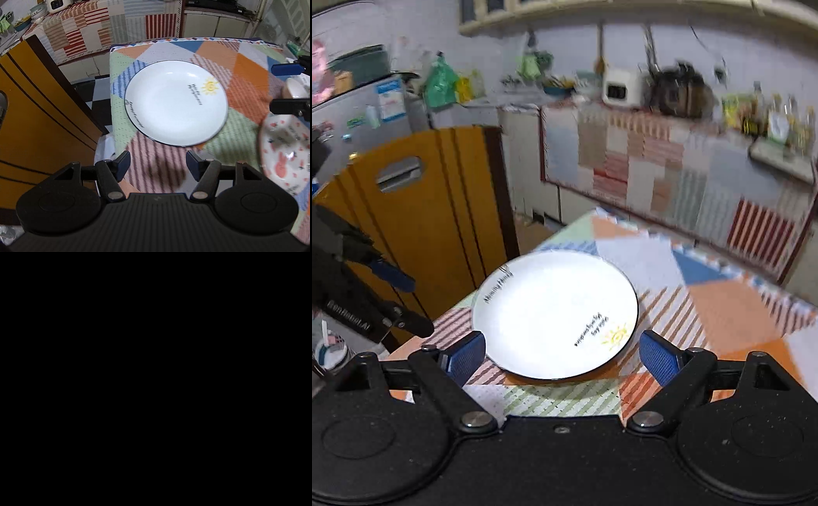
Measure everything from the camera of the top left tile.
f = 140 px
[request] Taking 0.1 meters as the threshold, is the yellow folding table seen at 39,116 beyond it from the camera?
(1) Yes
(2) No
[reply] 1
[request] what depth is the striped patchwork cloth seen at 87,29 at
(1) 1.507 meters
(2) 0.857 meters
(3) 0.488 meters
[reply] 2
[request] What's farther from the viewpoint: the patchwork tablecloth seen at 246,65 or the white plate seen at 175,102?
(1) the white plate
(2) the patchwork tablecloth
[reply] 2
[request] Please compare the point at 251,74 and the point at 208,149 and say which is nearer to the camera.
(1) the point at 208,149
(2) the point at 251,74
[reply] 1
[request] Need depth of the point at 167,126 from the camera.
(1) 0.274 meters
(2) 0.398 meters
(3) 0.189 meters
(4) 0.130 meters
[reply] 1
